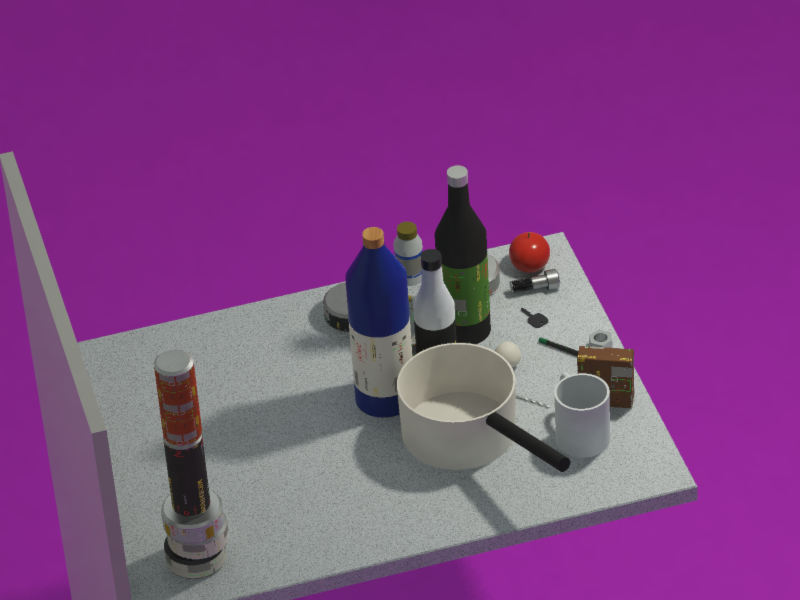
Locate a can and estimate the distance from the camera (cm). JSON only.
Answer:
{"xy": [187, 478], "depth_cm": 461.7}

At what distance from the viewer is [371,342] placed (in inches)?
191.56

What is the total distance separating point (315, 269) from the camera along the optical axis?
20.739ft

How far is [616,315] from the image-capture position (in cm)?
617.7

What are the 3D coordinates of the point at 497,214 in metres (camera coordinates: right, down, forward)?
(0.184, -0.161, 6.416)

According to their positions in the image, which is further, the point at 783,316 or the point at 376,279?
the point at 783,316

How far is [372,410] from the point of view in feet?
16.25

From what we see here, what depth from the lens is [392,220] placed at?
252.72 inches

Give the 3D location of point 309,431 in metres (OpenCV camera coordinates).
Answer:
(-0.131, 0.191, 4.944)

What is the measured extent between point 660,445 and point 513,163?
1.72 m

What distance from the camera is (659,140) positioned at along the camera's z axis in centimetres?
656.2

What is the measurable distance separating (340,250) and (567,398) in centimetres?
152.9

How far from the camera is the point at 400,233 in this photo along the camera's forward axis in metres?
5.13

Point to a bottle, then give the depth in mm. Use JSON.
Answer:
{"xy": [464, 260], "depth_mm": 4962}

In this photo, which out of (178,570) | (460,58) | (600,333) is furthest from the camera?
(460,58)

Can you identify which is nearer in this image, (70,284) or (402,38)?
(70,284)

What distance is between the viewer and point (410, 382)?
4.93 m

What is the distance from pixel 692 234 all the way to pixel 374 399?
1542 mm

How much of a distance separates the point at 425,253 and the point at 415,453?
0.29m
